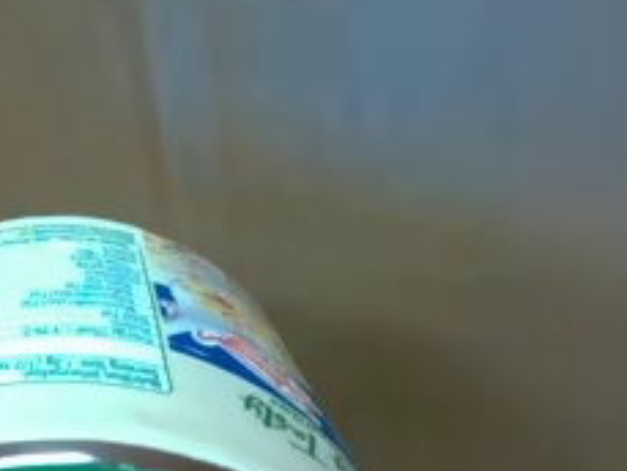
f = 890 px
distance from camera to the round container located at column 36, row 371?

7.4cm

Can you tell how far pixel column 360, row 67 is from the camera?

18.3cm

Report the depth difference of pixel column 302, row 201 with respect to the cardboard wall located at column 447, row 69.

3.1cm

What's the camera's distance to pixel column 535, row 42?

16.9cm

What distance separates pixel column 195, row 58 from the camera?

19.6cm

